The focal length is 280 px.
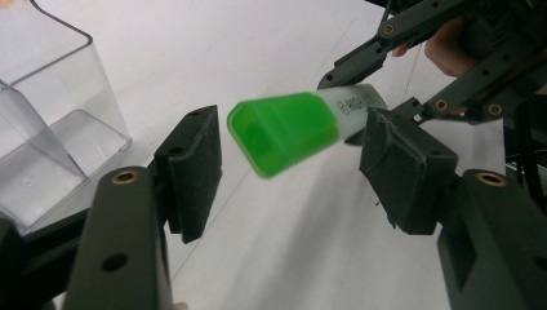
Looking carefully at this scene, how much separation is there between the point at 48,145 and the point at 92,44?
0.063 m

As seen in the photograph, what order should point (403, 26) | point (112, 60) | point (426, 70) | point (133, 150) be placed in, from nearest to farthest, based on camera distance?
point (403, 26), point (133, 150), point (112, 60), point (426, 70)

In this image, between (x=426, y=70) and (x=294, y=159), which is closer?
(x=294, y=159)

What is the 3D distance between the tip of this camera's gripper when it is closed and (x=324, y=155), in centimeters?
13.2

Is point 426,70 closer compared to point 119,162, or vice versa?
point 119,162

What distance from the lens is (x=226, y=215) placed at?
19.1 centimetres

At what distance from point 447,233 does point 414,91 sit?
10.57 inches

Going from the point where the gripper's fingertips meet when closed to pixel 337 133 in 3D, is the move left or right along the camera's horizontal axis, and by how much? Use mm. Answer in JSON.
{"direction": "right", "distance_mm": 22}

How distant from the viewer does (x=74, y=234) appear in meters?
0.071

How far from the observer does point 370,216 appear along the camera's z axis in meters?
0.208

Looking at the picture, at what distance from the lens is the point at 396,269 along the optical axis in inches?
7.42

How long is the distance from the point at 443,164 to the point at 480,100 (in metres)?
0.086

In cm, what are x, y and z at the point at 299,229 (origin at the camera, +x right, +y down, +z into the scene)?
(1.8, 5.1, 19.4)

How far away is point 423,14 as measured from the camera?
5.46 inches

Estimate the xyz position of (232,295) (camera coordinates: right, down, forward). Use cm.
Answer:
(-2.4, 8.2, 16.4)

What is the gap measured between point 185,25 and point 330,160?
0.725 feet

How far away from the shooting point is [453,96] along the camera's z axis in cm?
13.2

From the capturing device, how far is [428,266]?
19.3cm

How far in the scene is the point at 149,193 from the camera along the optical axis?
0.069 meters

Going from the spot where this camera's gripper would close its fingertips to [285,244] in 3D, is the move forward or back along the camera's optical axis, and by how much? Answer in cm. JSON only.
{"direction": "forward", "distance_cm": 7.8}

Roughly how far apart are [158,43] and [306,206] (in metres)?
0.221

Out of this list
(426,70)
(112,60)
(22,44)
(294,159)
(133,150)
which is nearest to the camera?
(294,159)

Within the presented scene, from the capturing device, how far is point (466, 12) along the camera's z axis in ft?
0.463

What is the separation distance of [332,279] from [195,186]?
0.436 feet

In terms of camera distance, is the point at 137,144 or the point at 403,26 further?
the point at 137,144

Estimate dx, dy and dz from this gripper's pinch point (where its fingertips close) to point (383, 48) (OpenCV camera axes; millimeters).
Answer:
(52, -51, 37)

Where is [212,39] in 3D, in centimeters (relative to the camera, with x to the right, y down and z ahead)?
(-6.6, -12.5, 30.1)
